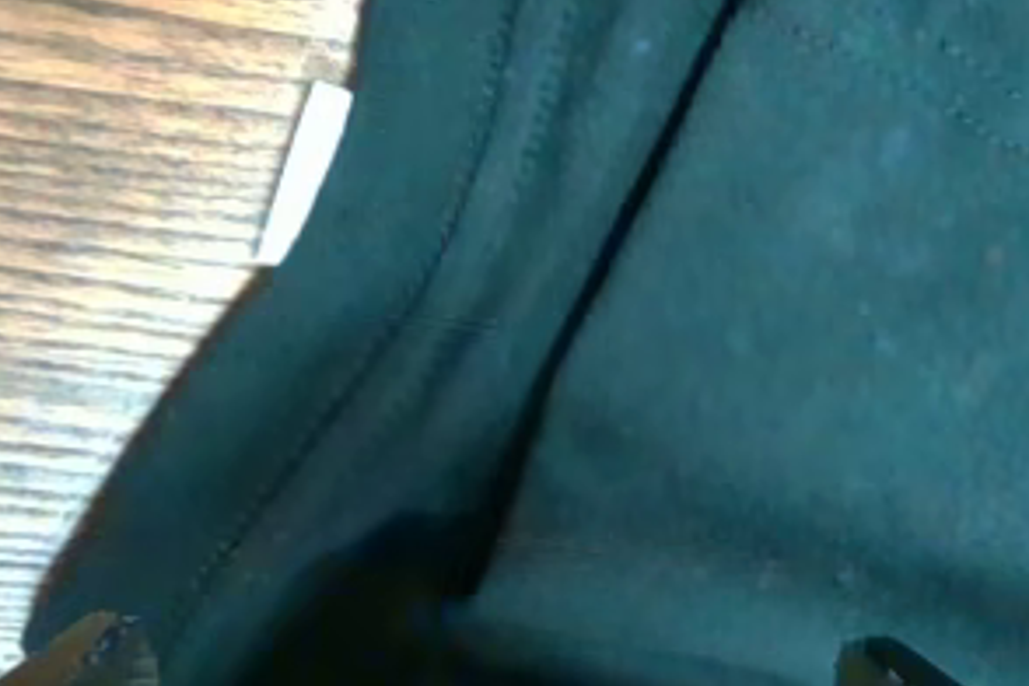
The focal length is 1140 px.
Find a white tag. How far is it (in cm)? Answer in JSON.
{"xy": [323, 120], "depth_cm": 15.4}
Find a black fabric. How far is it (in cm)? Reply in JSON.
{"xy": [953, 271], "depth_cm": 16.9}
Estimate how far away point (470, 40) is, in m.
0.153
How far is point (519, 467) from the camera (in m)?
0.172
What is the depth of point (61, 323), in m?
0.159
